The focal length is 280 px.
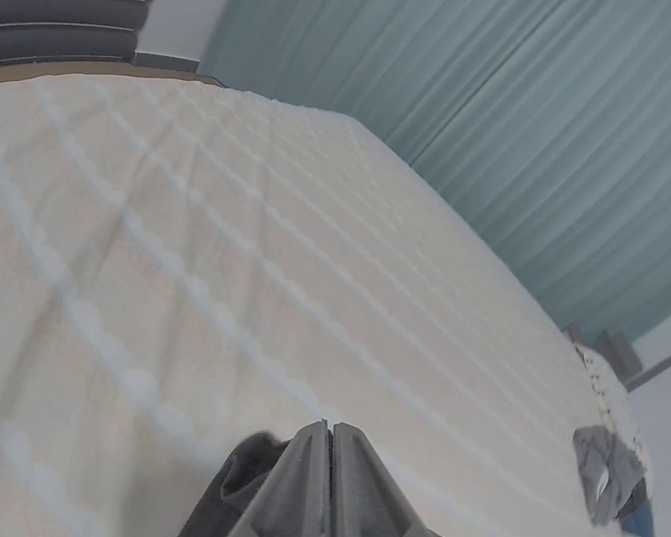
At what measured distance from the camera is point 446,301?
465mm

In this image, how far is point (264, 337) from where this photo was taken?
0.217 meters

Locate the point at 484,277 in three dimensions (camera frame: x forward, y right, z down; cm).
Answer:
(72.2, 40.5, 2.1)

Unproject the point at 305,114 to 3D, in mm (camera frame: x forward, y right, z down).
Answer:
(751, -82, -436)

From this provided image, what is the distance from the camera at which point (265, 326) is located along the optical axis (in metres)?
0.224

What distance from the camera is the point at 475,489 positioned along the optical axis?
229mm

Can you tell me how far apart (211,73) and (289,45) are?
689 millimetres

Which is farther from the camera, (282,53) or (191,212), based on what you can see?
(282,53)

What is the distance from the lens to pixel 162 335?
167 millimetres

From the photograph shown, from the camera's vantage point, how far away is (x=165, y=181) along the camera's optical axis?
259 millimetres

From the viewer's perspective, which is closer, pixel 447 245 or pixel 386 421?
pixel 386 421

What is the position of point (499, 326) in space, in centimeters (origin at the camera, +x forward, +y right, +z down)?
(56.0, 35.8, 12.3)

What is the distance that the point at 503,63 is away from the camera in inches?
39.23

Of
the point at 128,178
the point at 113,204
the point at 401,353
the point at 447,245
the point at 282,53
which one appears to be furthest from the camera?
the point at 282,53

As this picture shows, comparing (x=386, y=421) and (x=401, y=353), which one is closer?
(x=386, y=421)

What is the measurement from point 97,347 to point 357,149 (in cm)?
79.7

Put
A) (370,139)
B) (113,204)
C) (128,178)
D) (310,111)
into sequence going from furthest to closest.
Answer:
(370,139)
(310,111)
(128,178)
(113,204)

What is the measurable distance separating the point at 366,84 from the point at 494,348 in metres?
1.349

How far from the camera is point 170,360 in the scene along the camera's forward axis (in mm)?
160

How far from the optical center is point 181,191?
26.2cm

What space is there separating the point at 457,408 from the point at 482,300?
35.7 cm

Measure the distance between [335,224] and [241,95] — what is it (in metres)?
0.422

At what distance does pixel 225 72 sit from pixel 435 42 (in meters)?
1.348
